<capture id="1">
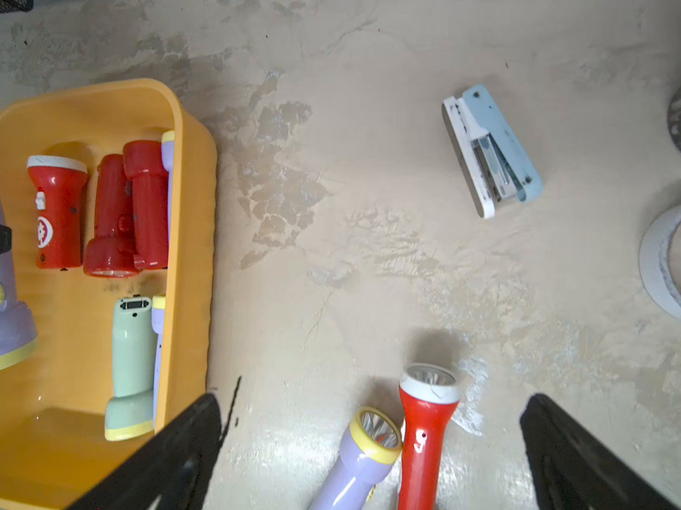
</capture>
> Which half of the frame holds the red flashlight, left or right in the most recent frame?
left
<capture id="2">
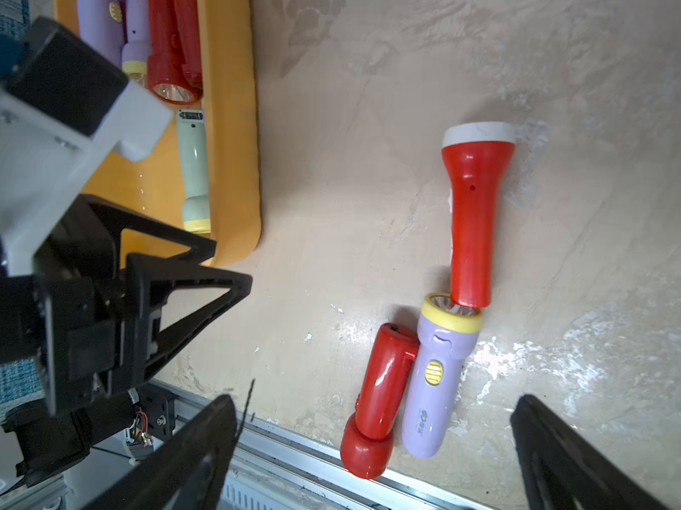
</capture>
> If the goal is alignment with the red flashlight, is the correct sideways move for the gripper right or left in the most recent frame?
right
